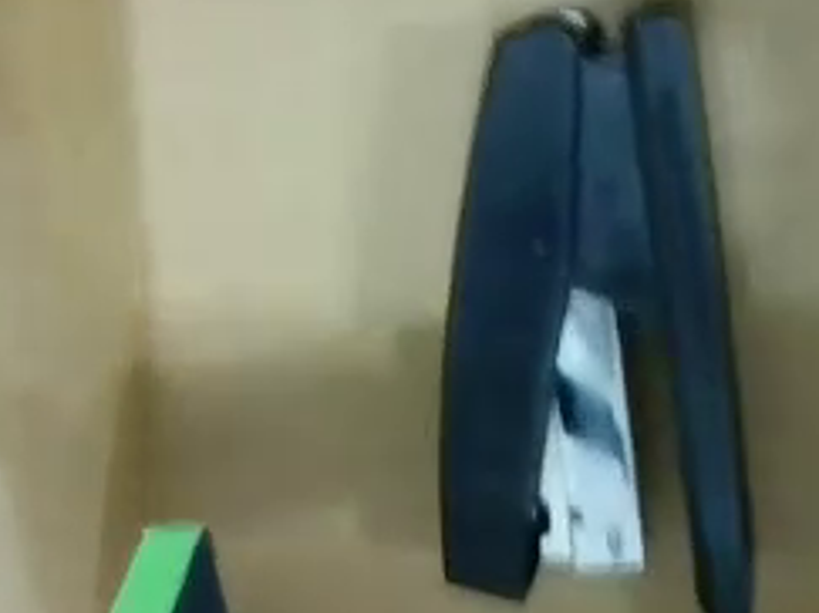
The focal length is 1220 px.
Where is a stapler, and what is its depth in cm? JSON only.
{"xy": [588, 220], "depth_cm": 21.7}
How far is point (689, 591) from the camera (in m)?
0.256
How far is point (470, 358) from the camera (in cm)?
22.4
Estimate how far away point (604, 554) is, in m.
0.239
